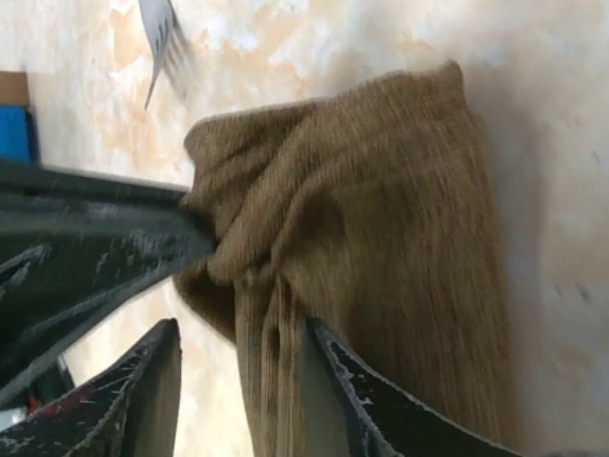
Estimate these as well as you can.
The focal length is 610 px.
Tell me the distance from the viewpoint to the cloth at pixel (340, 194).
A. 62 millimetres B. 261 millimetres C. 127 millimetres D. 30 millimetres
C
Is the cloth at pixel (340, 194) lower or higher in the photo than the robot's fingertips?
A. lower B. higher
B
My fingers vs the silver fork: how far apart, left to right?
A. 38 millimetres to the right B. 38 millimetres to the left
B
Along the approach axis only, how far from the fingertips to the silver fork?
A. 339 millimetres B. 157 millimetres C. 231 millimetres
B
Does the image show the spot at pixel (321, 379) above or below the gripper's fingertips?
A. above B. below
B
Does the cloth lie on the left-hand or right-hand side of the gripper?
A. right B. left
A
